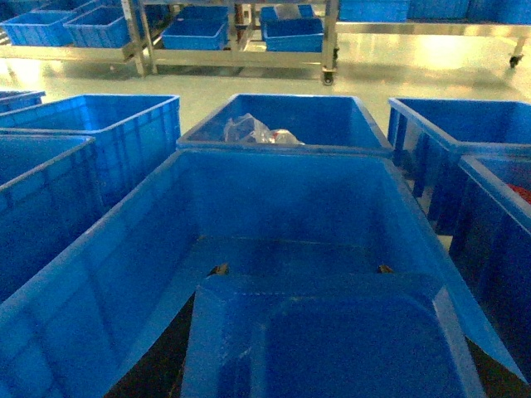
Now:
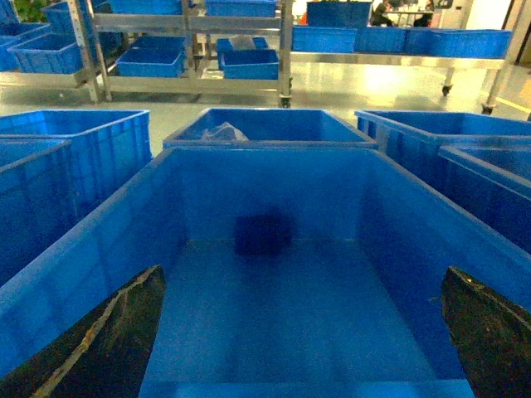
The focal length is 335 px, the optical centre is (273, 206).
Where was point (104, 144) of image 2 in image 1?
[131, 136]
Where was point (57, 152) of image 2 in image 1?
[81, 150]
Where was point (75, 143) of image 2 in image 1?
[100, 139]
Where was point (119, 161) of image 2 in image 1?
[146, 149]
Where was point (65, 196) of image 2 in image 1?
[89, 190]
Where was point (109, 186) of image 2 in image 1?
[136, 174]
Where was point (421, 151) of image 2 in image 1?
[443, 158]
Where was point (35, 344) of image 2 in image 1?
[16, 363]
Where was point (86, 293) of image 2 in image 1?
[73, 310]
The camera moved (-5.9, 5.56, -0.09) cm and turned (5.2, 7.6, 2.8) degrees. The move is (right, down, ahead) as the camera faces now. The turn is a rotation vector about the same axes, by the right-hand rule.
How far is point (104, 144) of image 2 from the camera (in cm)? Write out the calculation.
Same point in image 1: (131, 136)
Lens distortion: small
Corrected for the turn = (131, 136) rotated by (-5.2, -7.6, -2.8) degrees = (75, 172)
Parallax in x = 75 - 104 = -29 px
Pixels from centre = 75 - 273 = -198 px
Depth = (focal length * move right - pixels from centre * move ahead) / parallax = (335 * (-5.9) - (-198) * (-0.09)) / (-29) = (-1976.5 - 17.82) / (-29) = -1994.32 / (-29) = 68.8 cm
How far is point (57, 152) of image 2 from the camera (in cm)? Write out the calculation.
Same point in image 1: (81, 150)
Lens distortion: small
Corrected for the turn = (81, 150) rotated by (-5.2, -7.6, -2.8) degrees = (17, 189)
Parallax in x = 17 - 57 = -40 px
Pixels from centre = 17 - 273 = -256 px
Depth = (focal length * move right - pixels from centre * move ahead) / parallax = (335 * (-5.9) - (-256) * (-0.09)) / (-40) = (-1976.5 - 23.04) / (-40) = -1999.54 / (-40) = 50.0 cm
